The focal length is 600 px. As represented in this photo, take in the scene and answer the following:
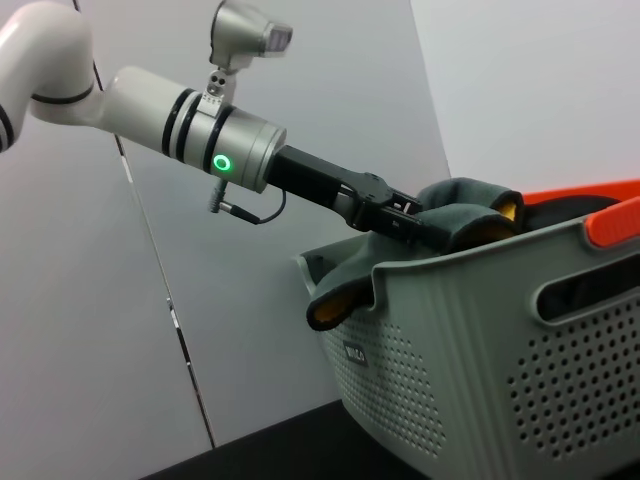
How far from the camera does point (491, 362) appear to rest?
409mm

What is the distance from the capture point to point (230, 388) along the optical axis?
2.402 feet

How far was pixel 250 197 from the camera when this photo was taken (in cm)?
74.2

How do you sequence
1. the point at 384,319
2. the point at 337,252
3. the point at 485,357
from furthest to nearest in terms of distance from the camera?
the point at 337,252 > the point at 384,319 > the point at 485,357

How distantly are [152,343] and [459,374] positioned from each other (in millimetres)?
405

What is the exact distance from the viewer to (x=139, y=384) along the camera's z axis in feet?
2.277

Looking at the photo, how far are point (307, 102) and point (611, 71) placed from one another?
0.350 metres

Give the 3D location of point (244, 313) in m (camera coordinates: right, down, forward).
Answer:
(-0.100, 0.087, 0.739)

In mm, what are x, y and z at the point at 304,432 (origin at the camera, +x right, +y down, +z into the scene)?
(-26, 224, 714)

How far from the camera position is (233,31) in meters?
0.475

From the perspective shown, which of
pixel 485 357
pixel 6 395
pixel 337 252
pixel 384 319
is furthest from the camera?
pixel 337 252

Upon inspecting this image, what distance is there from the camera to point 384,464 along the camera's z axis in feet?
1.961

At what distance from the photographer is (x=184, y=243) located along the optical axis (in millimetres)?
714

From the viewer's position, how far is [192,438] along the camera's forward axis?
71.4 centimetres

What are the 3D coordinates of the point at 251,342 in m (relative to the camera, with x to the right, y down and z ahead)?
(-0.092, 0.123, 0.742)

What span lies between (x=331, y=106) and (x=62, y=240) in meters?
0.360

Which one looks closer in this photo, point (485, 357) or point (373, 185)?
point (485, 357)

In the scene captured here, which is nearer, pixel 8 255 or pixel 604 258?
pixel 604 258

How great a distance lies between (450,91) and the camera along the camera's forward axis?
79.1 cm

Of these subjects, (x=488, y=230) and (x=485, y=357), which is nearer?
(x=485, y=357)

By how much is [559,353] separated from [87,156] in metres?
0.525

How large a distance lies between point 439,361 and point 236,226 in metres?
0.374

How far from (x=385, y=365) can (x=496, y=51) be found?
38.7 centimetres
